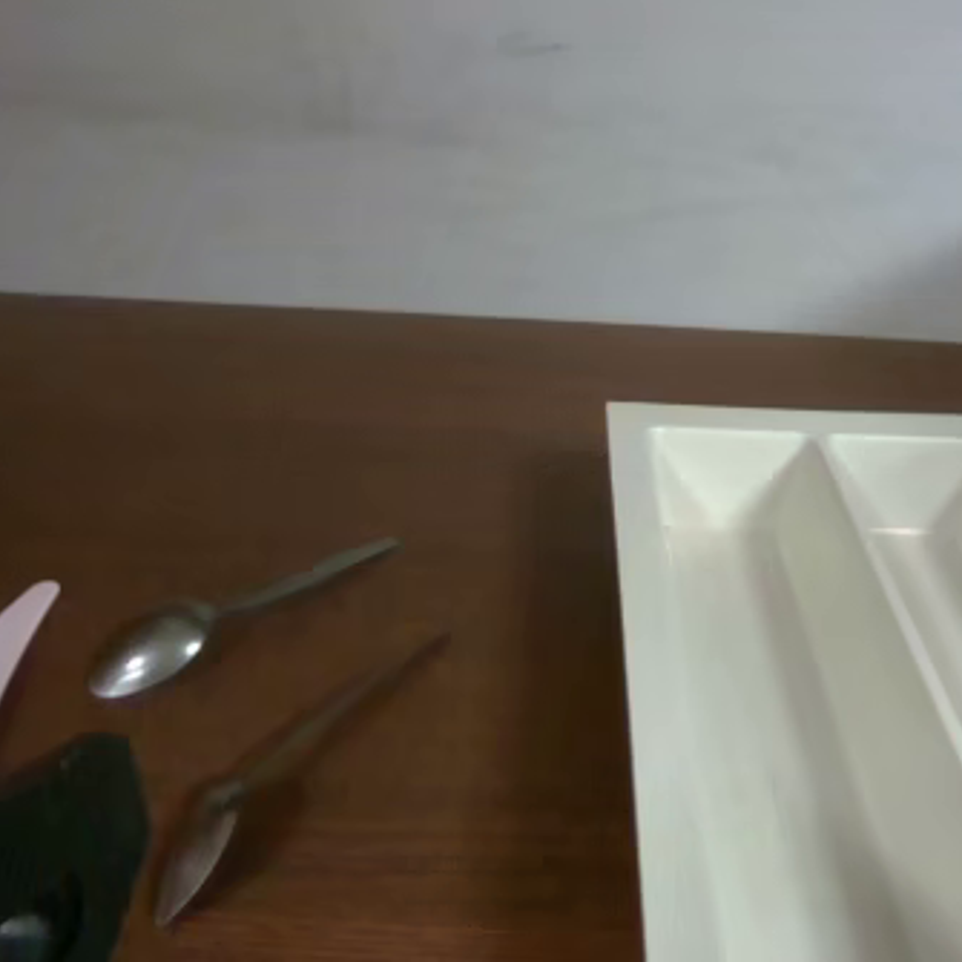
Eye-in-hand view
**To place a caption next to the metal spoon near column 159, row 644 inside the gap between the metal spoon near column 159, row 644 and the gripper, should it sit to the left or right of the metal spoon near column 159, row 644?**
right

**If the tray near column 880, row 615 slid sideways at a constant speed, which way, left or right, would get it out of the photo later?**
left

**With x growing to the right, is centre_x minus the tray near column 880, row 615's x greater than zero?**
no

